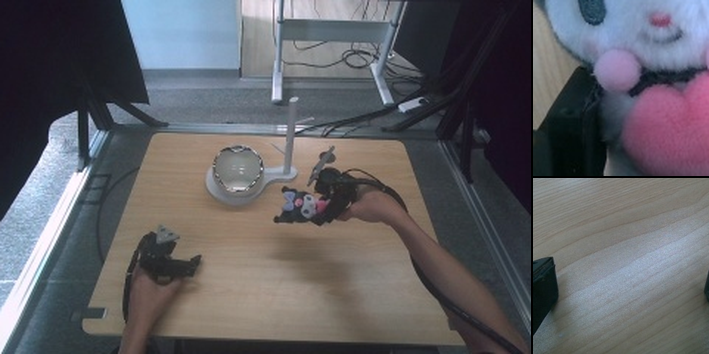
The camera is separated from pixel [705, 45] by 7 centimeters.
Seen from the camera, the soft toy at [672, 71] lies at a depth of 8 centimeters.
From pixel [705, 45] to the soft toy at [672, 71] it is 1 centimeter.
Going straight from pixel [538, 36] to pixel [642, 114] covers 15 centimeters.
The distance from the camera to pixel [642, 114] comes out to 7 centimeters.
In this image, the depth of pixel [538, 36] is roughly 21 centimeters.
